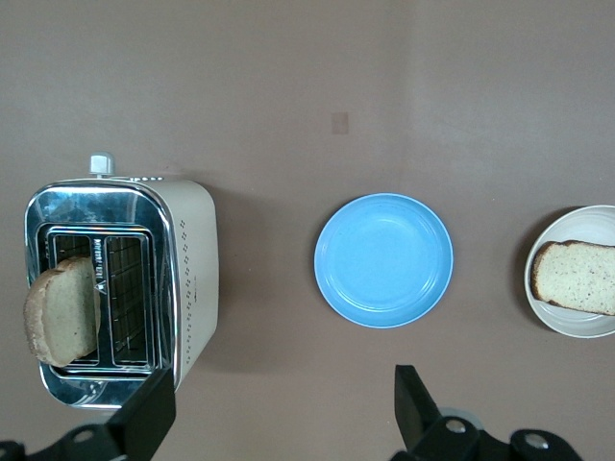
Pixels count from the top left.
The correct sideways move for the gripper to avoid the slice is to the right.
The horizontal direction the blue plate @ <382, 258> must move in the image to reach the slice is left.
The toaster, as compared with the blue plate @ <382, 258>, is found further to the left in the image.
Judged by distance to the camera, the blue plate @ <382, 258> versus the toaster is farther.
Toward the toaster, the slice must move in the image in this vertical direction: up.
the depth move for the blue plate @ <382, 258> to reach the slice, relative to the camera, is closer
